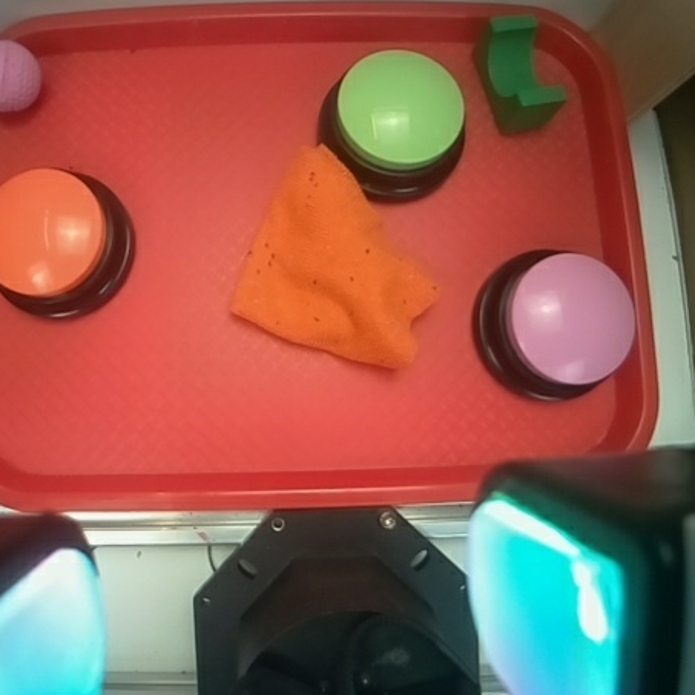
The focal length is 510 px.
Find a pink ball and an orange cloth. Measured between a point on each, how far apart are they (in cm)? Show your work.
Pink ball: pixel (3, 72), depth ≈ 27.1 cm
Orange cloth: pixel (332, 269), depth ≈ 27.4 cm
Gap in the image plane ≈ 21.7 cm
Depth gap = 27.4 - 27.1 = 0.3 cm
Distance = √(gap in the image plane² + depth gap²) = √(21.7² + 0.3²) = 21.7 cm
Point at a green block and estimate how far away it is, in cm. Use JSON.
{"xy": [519, 72], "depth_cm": 29.2}
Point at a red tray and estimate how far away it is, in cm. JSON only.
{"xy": [287, 448], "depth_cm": 28.5}
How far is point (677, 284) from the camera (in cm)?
30.1
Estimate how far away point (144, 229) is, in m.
0.292
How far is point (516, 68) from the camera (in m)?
0.292
